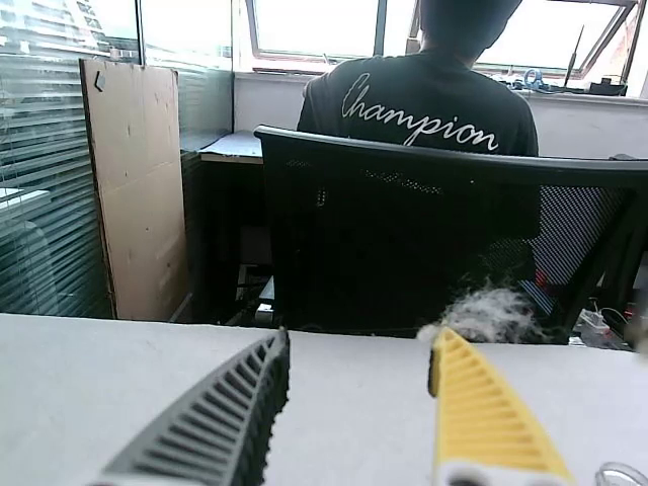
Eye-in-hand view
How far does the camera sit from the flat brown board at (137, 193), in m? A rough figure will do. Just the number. 1.06
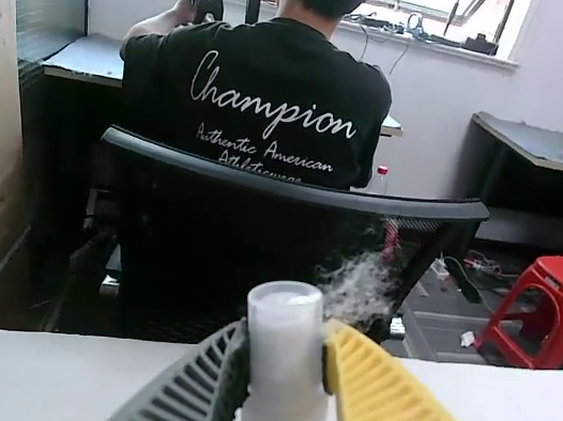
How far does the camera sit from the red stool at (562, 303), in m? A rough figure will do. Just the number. 1.58
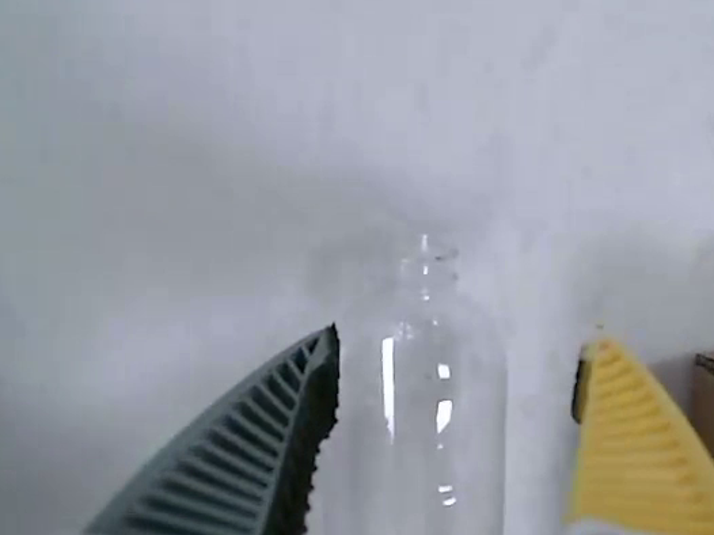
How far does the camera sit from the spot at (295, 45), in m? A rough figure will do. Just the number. 0.14
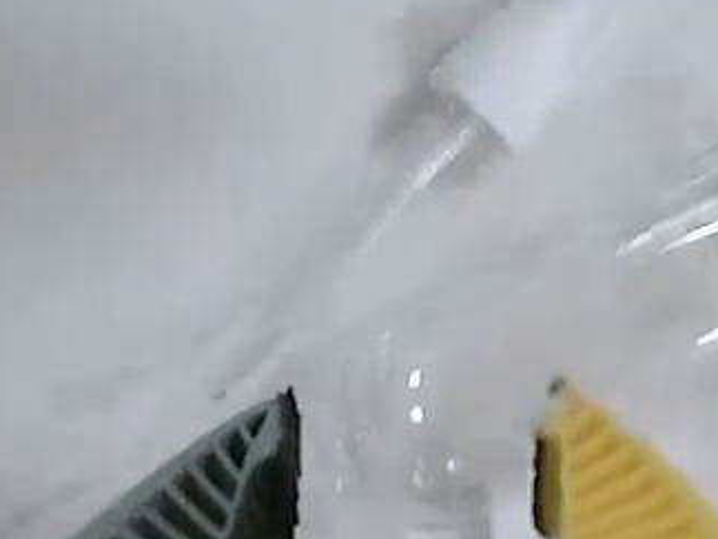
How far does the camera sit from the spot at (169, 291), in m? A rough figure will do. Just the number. 0.20
